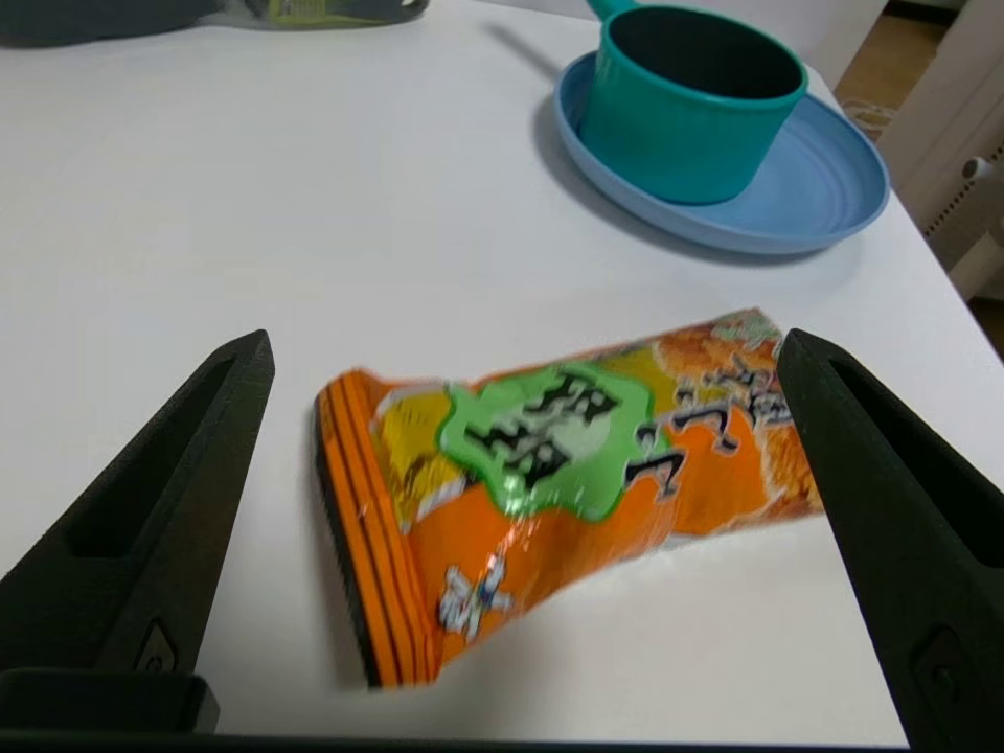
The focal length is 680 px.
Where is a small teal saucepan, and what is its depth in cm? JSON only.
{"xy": [735, 74], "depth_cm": 38.7}
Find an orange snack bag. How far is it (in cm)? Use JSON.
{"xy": [512, 479], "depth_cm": 19.1}
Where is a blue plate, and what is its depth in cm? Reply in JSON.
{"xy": [815, 197], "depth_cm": 40.0}
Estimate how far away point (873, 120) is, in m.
2.193
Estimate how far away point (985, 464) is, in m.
0.296
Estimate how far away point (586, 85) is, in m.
0.422
